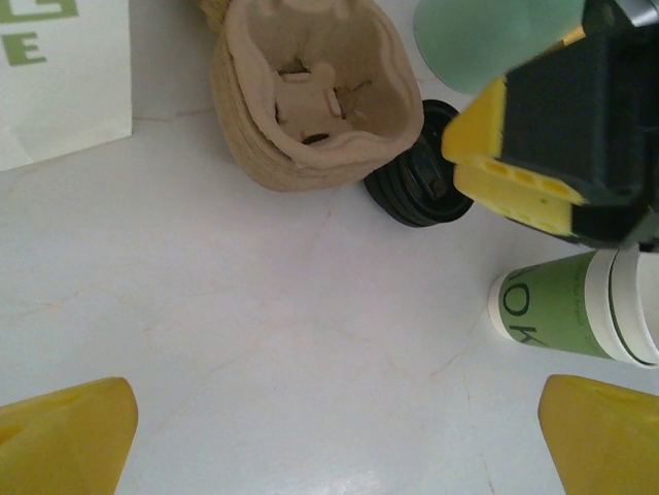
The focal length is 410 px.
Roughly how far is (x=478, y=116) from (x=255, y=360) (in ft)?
0.628

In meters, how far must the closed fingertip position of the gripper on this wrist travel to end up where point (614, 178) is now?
0.121

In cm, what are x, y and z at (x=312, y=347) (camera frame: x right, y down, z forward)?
(-1.2, 6.9, 27.8)

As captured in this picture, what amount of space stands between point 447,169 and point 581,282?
12.5 centimetres

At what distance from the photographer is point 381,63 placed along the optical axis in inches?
9.20

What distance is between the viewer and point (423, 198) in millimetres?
300

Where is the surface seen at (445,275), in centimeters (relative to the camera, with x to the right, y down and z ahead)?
(9.7, 2.4, 34.0)

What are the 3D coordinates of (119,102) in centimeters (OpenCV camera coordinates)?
(-10.6, -7.3, 20.3)

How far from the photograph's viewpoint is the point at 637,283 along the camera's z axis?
0.243 meters

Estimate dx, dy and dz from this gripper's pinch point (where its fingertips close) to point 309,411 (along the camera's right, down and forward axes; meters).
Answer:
(-0.015, 0.075, 0.176)

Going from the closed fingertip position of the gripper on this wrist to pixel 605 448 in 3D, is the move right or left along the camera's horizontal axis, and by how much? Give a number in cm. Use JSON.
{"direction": "right", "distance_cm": 4.9}

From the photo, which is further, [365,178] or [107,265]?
[365,178]

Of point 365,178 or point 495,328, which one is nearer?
point 365,178

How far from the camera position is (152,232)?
0.804 ft

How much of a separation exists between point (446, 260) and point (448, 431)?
136mm

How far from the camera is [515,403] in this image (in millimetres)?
352

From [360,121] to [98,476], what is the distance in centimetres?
22.6

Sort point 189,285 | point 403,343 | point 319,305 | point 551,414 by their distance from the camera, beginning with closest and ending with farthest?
1. point 551,414
2. point 189,285
3. point 319,305
4. point 403,343

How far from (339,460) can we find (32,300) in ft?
0.690

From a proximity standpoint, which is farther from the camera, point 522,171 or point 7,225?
point 7,225

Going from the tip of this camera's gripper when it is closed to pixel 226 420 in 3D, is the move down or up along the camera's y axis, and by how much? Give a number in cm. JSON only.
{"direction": "down", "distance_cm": 7.1}

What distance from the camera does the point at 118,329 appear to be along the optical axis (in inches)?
9.01

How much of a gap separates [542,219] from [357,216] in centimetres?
14.1

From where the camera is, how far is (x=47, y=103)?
17.4 centimetres

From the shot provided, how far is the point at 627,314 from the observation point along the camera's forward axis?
24.5 cm

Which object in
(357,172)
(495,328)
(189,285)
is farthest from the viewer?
(495,328)

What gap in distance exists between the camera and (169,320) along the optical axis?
0.241 m
